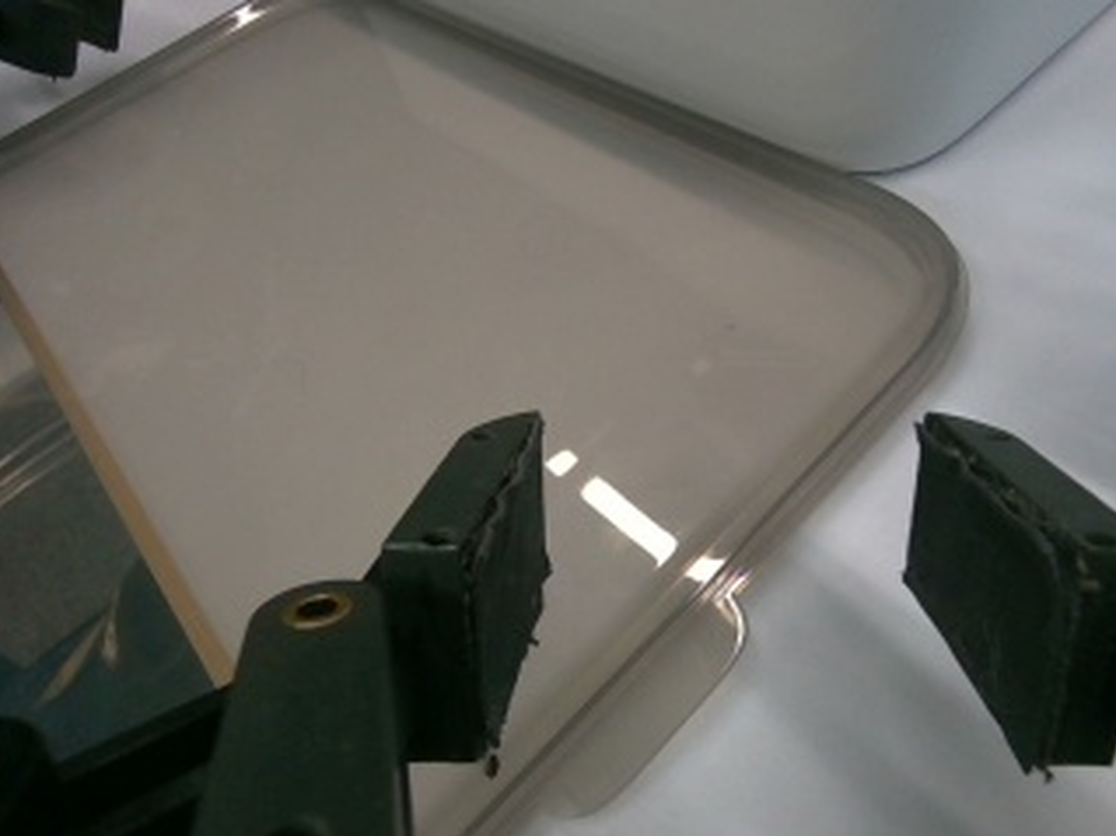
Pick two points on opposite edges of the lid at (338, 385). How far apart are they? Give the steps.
Real span ~ 16.9 cm
Endpoints: (149, 551), (657, 106)
Apparent span = sqrt((657 - 149)**2 + (551 - 106)**2) = 675 px
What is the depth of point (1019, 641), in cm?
7.5
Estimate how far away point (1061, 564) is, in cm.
6.9
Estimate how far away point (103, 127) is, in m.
0.279
